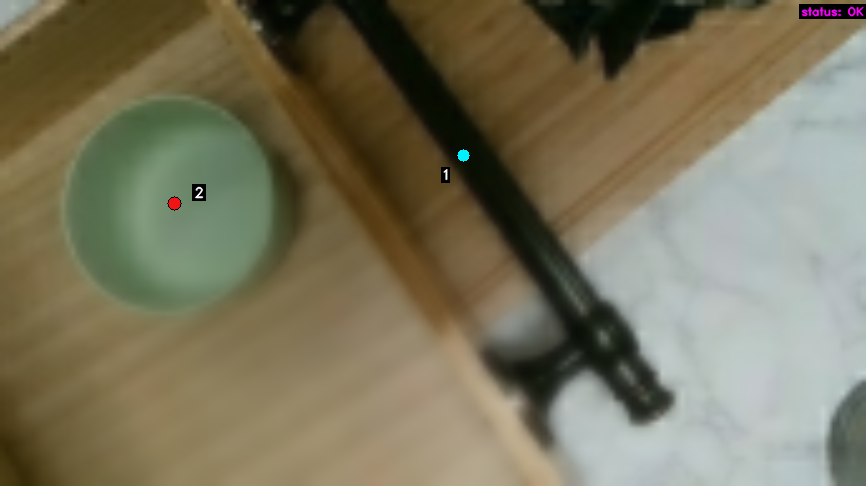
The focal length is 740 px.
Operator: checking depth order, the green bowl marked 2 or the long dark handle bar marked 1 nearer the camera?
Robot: The long dark handle bar
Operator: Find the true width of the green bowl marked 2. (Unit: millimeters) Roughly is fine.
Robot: 114 millimetres
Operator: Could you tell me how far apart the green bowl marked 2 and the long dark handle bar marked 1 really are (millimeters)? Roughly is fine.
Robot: 175 millimetres
